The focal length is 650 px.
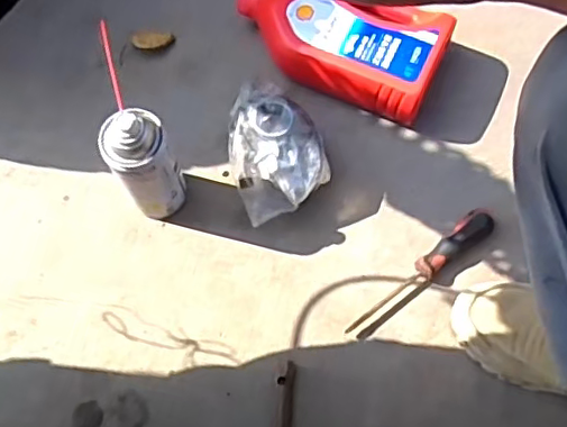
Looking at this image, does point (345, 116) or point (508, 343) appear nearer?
point (508, 343)

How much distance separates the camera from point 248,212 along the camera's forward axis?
74.9cm

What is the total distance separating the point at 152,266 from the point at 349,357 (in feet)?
0.801

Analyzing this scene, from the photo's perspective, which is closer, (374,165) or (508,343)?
(508,343)

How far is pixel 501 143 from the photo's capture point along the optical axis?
792mm

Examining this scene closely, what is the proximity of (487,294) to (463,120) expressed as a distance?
25.8 centimetres

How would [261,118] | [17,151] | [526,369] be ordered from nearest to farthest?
[526,369] → [261,118] → [17,151]

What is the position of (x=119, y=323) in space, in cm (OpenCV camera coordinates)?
(-18.1, 12.1, 72.7)

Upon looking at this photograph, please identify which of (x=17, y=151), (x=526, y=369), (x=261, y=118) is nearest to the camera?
(x=526, y=369)

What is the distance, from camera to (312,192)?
73.4 centimetres

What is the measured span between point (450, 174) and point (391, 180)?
0.239 feet

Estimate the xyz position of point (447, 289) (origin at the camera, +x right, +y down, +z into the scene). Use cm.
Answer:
(18.5, 8.5, 73.4)

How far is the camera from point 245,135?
2.406 feet

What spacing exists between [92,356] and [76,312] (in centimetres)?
5.3

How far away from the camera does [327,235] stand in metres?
0.761

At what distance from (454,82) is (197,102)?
0.328 metres

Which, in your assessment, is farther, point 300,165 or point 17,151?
point 17,151

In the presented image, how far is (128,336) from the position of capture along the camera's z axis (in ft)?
2.368

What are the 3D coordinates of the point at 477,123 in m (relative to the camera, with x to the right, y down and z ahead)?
(0.252, -0.117, 0.841)

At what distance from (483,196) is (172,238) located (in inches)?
14.53

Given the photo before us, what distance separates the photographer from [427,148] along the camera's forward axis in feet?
2.609

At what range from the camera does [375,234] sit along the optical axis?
2.492ft

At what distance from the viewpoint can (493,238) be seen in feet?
2.470
